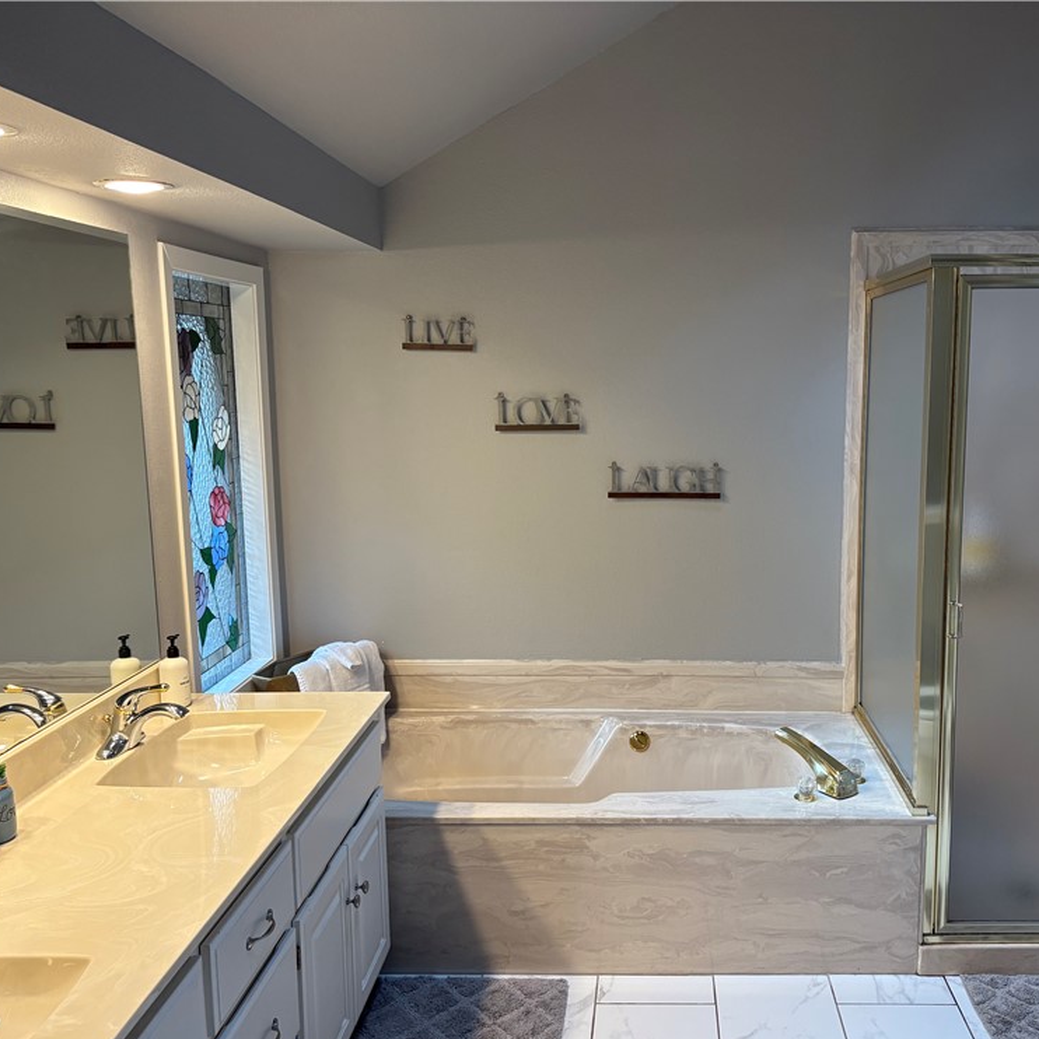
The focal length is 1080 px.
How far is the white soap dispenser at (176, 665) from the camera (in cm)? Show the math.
Endpoints: (171, 634), (179, 704)
True size ≈ 17.5 cm
Apparent size = √((179 - 171)² + (704 - 634)²) = 70 px
Depth = focal length × true size / apparent size = 1080 × 17.5 / 70 = 270.0 cm
